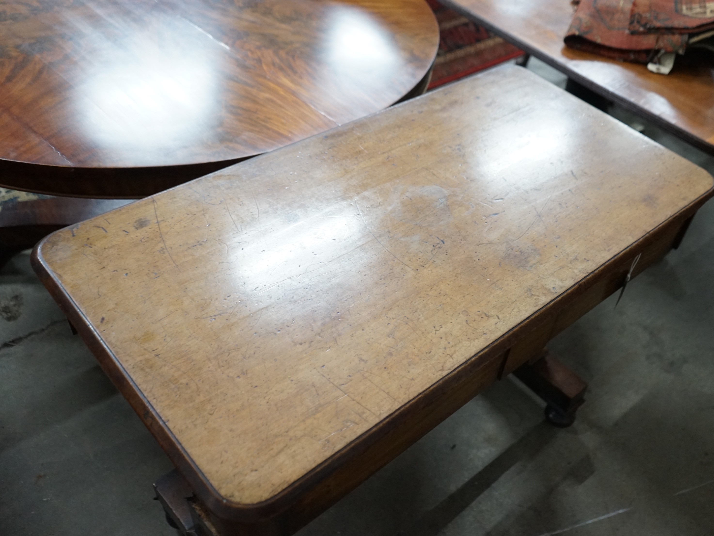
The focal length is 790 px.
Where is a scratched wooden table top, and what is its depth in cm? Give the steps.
Position in the image: (356, 266)
Opposite edges: (107, 366), (660, 146)
Span in pixels = √((660 − 107)² + (366 − 146)²) = 595 px
Actual span ≈ 91.0 cm
Depth = focal length × actual span / span in pixels = 790 × 91.0 / 595 = 120.8 cm
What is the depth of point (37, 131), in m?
1.344
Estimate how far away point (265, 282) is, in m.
1.167
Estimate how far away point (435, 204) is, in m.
1.316
